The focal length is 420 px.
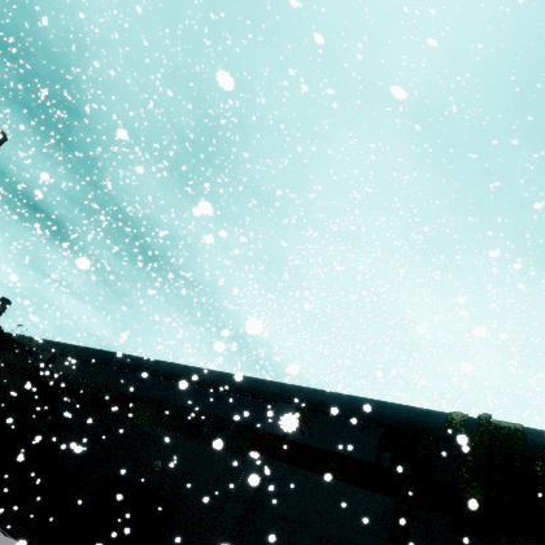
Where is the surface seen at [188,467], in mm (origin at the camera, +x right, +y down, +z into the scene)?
(-3764, 9057, 18148)

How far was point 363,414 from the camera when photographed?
15.6 meters

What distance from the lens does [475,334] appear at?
13.8 ft

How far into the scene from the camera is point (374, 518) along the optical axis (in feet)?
41.9

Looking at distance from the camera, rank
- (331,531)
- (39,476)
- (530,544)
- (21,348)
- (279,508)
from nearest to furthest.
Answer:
(530,544) → (331,531) → (279,508) → (39,476) → (21,348)

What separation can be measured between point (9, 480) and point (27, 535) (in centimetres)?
577

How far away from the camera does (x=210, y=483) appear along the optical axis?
17.0m

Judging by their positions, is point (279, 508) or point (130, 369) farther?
point (130, 369)

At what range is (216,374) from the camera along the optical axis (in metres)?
21.5

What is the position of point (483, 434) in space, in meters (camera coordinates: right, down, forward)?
(7.11, 5.53, 12.75)

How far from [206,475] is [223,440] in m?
1.70

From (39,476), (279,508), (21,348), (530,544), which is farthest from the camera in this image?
(21,348)

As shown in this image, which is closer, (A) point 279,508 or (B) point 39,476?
(A) point 279,508

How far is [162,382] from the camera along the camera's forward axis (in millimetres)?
23503

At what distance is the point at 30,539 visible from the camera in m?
19.4

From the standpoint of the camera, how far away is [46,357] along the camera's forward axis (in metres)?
31.8

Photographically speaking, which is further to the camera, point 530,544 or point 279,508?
point 279,508

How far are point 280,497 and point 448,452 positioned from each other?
6536 millimetres

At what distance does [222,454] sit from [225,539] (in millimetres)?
3729

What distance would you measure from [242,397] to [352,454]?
6701 mm

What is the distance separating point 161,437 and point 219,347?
1772cm

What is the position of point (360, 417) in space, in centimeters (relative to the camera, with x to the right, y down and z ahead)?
(352, 590, 1561)

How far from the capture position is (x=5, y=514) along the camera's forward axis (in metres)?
21.7
